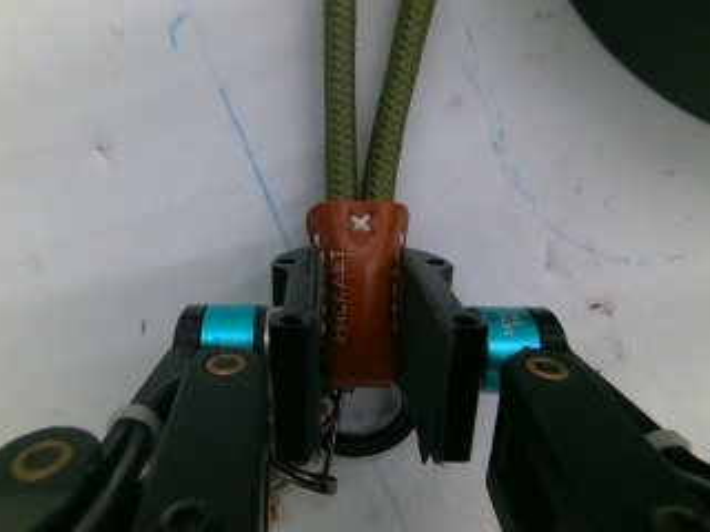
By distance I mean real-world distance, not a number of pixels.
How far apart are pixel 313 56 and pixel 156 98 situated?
0.126 ft

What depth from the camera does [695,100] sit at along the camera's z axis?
4.22 inches

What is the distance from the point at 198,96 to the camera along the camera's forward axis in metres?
0.11

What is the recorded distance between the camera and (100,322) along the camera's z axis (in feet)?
0.37

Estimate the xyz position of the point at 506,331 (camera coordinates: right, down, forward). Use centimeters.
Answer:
(2.4, 1.0, 7.8)

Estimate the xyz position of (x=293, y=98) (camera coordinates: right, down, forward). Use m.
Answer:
(-0.014, -0.039, 0.111)

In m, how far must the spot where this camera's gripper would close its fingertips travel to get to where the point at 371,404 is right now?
0.03

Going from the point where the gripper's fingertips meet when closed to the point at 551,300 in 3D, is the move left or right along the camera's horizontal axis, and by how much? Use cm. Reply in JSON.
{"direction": "right", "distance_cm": 4.5}

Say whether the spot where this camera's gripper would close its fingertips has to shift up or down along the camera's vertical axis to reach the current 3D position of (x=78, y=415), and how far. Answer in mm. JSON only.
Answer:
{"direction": "down", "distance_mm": 30}

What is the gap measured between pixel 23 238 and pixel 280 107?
71 millimetres

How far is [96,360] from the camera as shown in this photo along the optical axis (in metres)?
0.11

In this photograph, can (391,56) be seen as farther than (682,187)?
No

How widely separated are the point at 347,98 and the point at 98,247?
7.0 centimetres

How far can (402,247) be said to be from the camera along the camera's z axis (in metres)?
0.09

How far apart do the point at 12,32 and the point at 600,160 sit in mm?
142

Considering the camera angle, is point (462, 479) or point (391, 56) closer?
point (391, 56)

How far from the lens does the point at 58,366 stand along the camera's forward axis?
114 millimetres

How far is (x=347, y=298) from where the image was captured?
86 millimetres

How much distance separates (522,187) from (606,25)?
37 mm

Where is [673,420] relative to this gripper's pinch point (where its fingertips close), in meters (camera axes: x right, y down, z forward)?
(0.073, 0.028, 0.002)

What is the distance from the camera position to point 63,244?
0.11 metres

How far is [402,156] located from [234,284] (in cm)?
5.0

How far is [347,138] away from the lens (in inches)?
3.51

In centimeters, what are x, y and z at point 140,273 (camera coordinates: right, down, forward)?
(-5.2, 0.2, 11.3)
